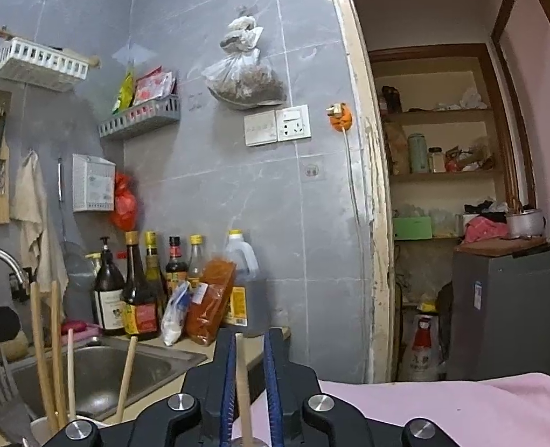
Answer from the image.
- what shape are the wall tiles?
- Rectangular, with straight edges.
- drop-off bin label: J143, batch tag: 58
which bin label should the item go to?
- It should go to the bin labelled J143.
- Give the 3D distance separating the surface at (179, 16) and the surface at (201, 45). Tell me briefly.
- Close to 18.5 cm.
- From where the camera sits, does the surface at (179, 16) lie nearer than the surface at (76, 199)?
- No.
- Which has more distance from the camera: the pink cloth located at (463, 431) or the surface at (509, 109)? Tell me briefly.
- The surface at (509, 109), by depth.
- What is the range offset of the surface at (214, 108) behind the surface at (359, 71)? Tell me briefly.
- The surface at (214, 108) is farther by 13.1 cm.
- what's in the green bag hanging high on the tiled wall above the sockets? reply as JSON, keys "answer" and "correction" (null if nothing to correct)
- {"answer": "can't tell exactly, it looks like a bundle of greyish stuff", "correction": "the bag hanging above the sockets is clear/greyish plastic, not green"}
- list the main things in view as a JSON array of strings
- ["sink", "faucet", "sauce bottles", "plastic jug with yellow label", "wooden sticks", "white wall baskets", "hanging plastic bags", "hanging towel", "wall sockets", "orange plug with cord", "shelves with jars", "dark grey cabinet or fridge", "pot", "pink cloth", "black gripper parts"]
